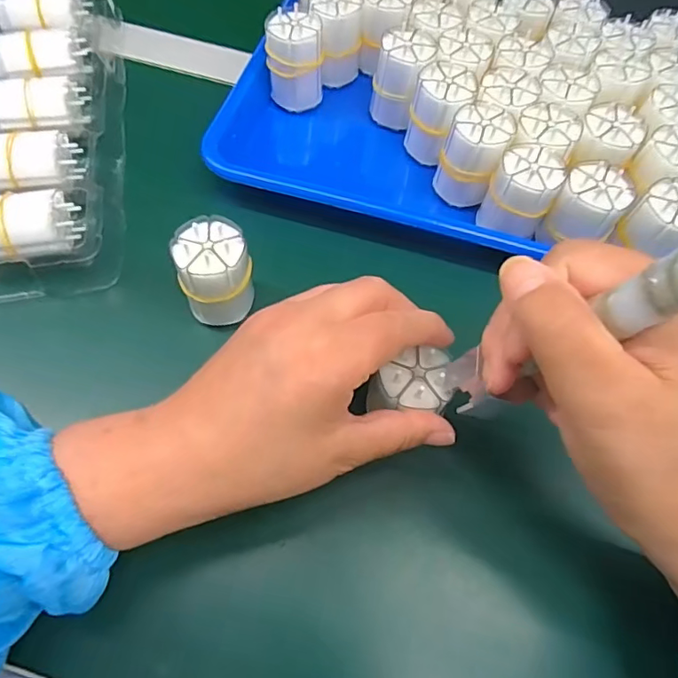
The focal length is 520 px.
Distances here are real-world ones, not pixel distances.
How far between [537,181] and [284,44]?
19.3 centimetres

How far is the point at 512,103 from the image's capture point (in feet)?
1.106

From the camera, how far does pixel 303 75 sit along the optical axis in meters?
0.378

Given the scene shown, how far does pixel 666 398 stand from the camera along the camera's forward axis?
0.165 metres

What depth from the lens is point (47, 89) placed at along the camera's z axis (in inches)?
13.94

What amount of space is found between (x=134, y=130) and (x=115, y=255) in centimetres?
12.1

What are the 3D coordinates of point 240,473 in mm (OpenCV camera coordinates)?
(-38, 53, 206)

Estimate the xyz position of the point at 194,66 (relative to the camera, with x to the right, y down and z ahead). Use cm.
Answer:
(-13.1, -24.9, 47.8)

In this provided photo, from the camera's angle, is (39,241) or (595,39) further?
(595,39)

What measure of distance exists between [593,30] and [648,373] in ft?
1.068

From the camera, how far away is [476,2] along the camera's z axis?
1.265 feet

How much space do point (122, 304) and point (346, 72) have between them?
24.9cm

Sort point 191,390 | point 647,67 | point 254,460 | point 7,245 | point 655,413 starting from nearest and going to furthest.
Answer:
point 655,413
point 254,460
point 191,390
point 7,245
point 647,67

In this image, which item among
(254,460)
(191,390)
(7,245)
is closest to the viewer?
(254,460)

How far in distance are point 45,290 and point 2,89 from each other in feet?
0.490

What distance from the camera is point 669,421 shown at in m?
0.164

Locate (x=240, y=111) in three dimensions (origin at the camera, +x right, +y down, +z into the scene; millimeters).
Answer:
(-71, -163, 375)

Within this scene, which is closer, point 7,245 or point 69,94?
point 7,245

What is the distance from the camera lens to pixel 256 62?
0.386m

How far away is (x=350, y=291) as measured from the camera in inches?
9.32

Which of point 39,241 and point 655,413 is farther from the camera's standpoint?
point 39,241

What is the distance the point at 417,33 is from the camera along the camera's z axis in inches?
14.20
